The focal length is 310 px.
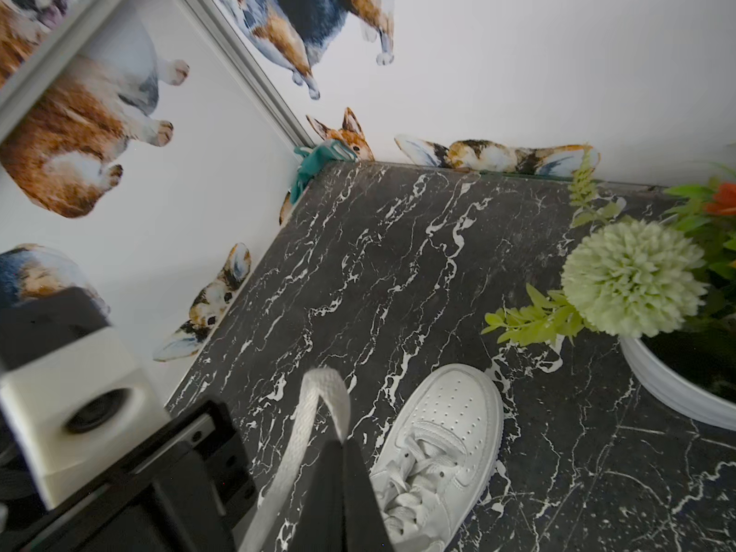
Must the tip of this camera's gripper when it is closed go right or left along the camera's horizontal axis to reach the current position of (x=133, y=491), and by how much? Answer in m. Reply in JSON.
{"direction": "left", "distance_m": 0.093}

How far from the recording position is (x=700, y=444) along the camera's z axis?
0.260 m

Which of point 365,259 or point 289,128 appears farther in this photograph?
point 289,128

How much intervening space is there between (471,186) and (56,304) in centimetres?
47.7

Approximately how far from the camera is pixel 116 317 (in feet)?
1.789

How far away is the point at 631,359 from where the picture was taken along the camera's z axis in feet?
0.765

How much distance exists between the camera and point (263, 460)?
0.425 m

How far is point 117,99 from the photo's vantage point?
0.468 meters

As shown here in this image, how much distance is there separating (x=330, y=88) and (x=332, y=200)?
184mm

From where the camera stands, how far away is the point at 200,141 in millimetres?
574

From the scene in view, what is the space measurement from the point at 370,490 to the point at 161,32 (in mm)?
687

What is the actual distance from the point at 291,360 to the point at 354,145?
420 mm

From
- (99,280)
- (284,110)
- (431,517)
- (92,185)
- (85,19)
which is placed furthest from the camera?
(284,110)

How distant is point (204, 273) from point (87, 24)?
407 millimetres

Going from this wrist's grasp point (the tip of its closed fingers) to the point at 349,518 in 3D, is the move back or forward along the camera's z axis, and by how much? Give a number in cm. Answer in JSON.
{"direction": "back", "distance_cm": 3.1}

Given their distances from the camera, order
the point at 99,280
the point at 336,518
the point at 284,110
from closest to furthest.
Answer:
the point at 336,518, the point at 99,280, the point at 284,110

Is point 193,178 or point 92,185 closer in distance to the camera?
point 92,185

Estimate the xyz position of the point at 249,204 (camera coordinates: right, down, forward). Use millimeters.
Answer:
(-271, -151, 679)

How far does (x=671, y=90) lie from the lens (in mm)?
310

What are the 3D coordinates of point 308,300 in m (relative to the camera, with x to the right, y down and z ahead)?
(-0.106, 0.039, 0.528)

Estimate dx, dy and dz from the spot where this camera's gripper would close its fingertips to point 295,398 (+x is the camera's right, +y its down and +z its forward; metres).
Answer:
(-0.102, 0.117, 0.353)

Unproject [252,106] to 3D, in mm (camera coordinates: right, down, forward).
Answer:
(-243, -330, 629)

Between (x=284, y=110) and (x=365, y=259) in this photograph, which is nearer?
(x=365, y=259)

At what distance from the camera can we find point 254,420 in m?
0.465

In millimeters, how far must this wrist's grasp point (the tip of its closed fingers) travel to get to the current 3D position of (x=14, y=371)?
101

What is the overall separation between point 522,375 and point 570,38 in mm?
309

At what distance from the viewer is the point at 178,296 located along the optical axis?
0.620 metres
